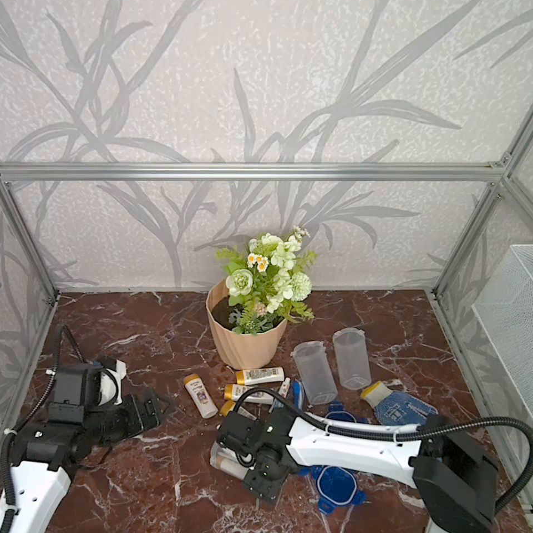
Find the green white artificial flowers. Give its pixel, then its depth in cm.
(273, 282), 86.1 cm
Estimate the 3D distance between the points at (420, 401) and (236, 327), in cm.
49.1
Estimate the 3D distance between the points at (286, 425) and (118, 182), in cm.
73.5
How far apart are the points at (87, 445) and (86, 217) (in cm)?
70.8
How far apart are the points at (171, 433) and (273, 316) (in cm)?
35.9
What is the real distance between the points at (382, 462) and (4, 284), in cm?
97.3
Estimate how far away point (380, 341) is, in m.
1.11
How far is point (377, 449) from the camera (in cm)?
50.4
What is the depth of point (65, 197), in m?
1.03
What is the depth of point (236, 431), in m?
0.67
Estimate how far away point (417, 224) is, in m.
1.10
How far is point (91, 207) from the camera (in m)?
1.05
